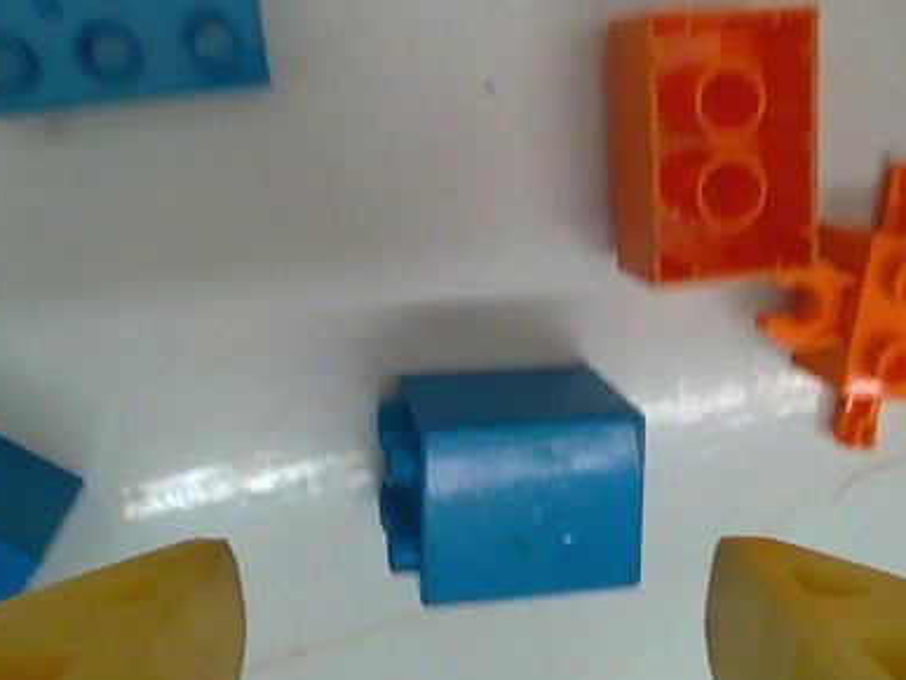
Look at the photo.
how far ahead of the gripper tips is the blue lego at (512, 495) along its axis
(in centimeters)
5.0

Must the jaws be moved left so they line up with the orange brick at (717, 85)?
No

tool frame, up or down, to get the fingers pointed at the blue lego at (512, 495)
down

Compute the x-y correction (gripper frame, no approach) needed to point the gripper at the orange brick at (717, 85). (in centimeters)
right by 4.3 and up by 2.7

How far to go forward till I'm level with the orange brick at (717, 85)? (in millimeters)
89

